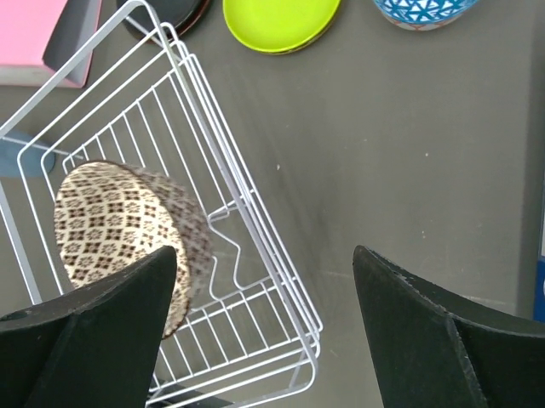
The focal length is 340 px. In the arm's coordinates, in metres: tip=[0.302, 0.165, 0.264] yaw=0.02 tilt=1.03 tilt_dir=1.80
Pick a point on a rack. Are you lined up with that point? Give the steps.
Rack: pixel (249, 333)
Where the gripper would land if it went straight down: (339, 249)
Offset right in the image ≈ -0.114 m
Offset up in the image ≈ -0.105 m
Image right, in the arm's axes = (cos(yaw), sin(yaw)) = (cos(0.02), sin(0.02)) = (1.000, 0.020)
Image up, in the arm's axes = (-sin(yaw), cos(yaw)) = (-0.020, 1.000)
Move = offset right * image right + offset up * image up = -0.114 * (1.000, 0.020) + (-0.105) * (-0.020, 1.000) = (-0.112, -0.107) m
New position = tip + move = (0.302, 0.165) + (-0.112, -0.107) = (0.190, 0.058) m
Length of the move = sqrt((-0.112)^2 + (-0.107)^2) = 0.155 m
Lined up (within 0.02 m)? 0.155 >= 0.02, so no
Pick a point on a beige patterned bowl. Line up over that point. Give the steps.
Beige patterned bowl: pixel (117, 212)
Where the gripper would land if it went straight down: (339, 249)
Offset right in the image ≈ -0.127 m
Offset up in the image ≈ 0.027 m
Image right, in the arm's axes = (cos(yaw), sin(yaw)) = (cos(0.02), sin(0.02)) = (1.000, 0.020)
Image up, in the arm's axes = (-sin(yaw), cos(yaw)) = (-0.020, 1.000)
Move = offset right * image right + offset up * image up = -0.127 * (1.000, 0.020) + 0.027 * (-0.020, 1.000) = (-0.128, 0.024) m
New position = tip + move = (0.302, 0.165) + (-0.128, 0.024) = (0.174, 0.189) m
Length of the move = sqrt((-0.128)^2 + 0.024^2) = 0.130 m
Lined up already (within 0.02 m)? 0.130 >= 0.02, so no
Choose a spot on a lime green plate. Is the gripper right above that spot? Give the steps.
Lime green plate: pixel (269, 25)
Where the gripper would land if it went straight down: (339, 249)
Offset right in the image ≈ -0.077 m
Offset up in the image ≈ 0.280 m
Image right, in the arm's axes = (cos(yaw), sin(yaw)) = (cos(0.02), sin(0.02)) = (1.000, 0.020)
Image up, in the arm's axes = (-sin(yaw), cos(yaw)) = (-0.020, 1.000)
Move = offset right * image right + offset up * image up = -0.077 * (1.000, 0.020) + 0.280 * (-0.020, 1.000) = (-0.083, 0.278) m
New position = tip + move = (0.302, 0.165) + (-0.083, 0.278) = (0.219, 0.443) m
Length of the move = sqrt((-0.083)^2 + 0.278^2) = 0.290 m
Lined up (within 0.02 m)? 0.290 >= 0.02, so no
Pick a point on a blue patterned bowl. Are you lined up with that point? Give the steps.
Blue patterned bowl: pixel (410, 14)
Where the gripper would land if it went straight down: (339, 249)
Offset right in the image ≈ 0.083 m
Offset up in the image ≈ 0.228 m
Image right, in the arm's axes = (cos(yaw), sin(yaw)) = (cos(0.02), sin(0.02)) = (1.000, 0.020)
Image up, in the arm's axes = (-sin(yaw), cos(yaw)) = (-0.020, 1.000)
Move = offset right * image right + offset up * image up = 0.083 * (1.000, 0.020) + 0.228 * (-0.020, 1.000) = (0.078, 0.230) m
New position = tip + move = (0.302, 0.165) + (0.078, 0.230) = (0.380, 0.395) m
Length of the move = sqrt(0.078^2 + 0.230^2) = 0.243 m
Lined up (within 0.02 m)? 0.243 >= 0.02, so no
